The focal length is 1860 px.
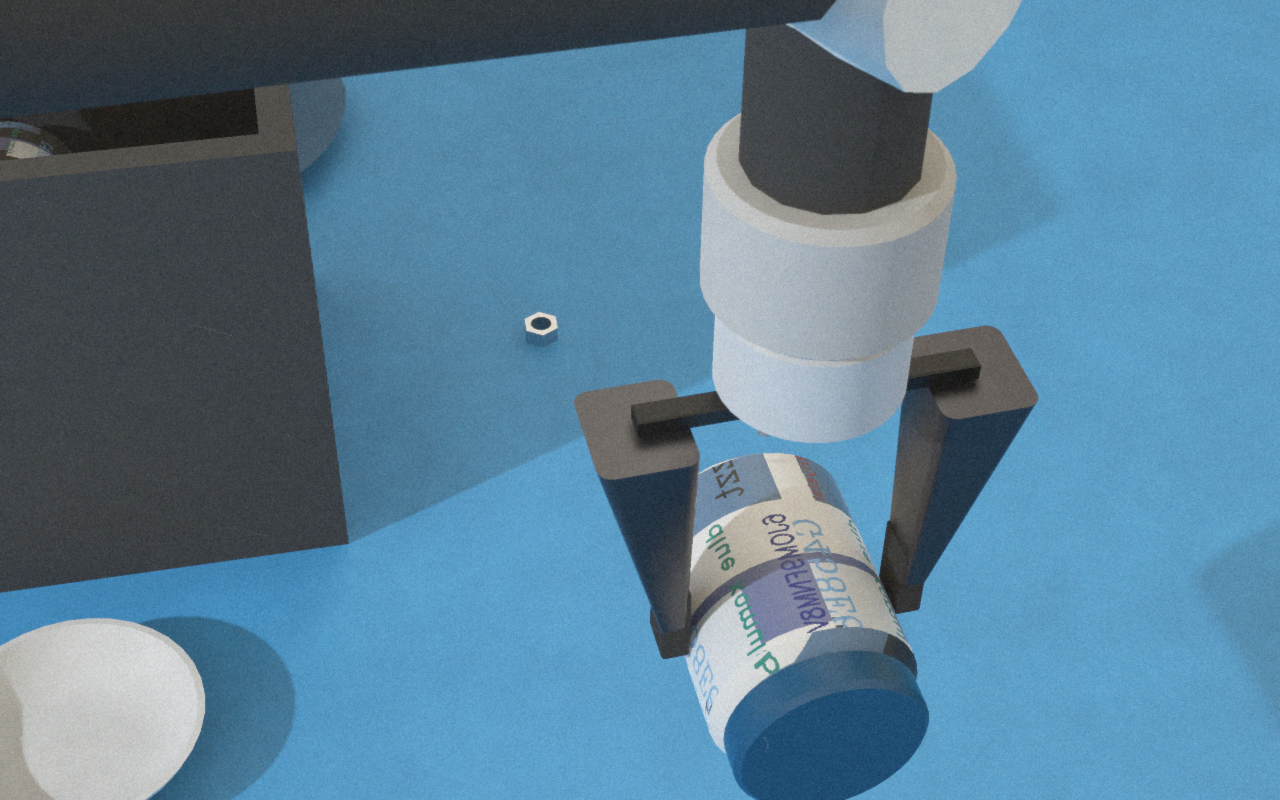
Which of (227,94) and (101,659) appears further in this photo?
(227,94)

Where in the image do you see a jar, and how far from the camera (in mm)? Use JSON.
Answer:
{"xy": [796, 636], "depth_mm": 561}

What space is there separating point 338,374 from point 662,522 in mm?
438

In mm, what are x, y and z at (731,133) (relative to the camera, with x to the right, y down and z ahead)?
(24, -69, 484)

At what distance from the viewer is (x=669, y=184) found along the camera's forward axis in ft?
3.48

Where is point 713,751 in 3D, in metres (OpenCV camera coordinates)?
(0.031, 0.146, 0.772)

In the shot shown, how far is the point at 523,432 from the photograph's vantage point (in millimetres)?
910

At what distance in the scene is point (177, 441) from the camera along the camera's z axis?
79.0 cm

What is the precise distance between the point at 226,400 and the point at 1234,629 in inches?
17.81

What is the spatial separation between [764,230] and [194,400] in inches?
15.26

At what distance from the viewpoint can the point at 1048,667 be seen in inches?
31.80

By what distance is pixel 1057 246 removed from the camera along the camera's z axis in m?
1.03

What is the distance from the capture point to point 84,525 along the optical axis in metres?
0.81

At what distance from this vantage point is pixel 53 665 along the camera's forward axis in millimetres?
786

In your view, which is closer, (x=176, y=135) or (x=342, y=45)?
(x=342, y=45)

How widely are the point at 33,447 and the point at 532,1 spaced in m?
0.51

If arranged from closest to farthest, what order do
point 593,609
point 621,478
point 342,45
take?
1. point 342,45
2. point 621,478
3. point 593,609

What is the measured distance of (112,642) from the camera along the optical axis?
789 mm
